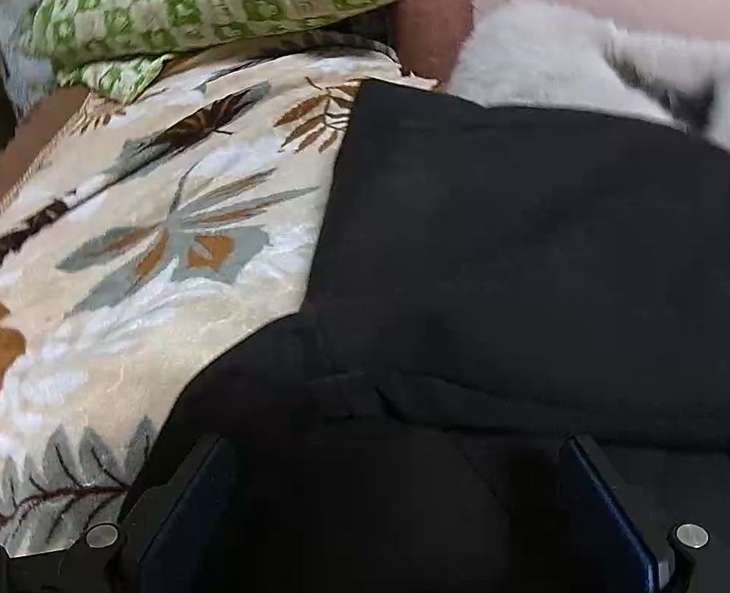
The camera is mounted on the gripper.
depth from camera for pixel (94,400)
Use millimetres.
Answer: 169 mm or so.
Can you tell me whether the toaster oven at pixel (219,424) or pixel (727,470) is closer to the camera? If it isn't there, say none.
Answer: none
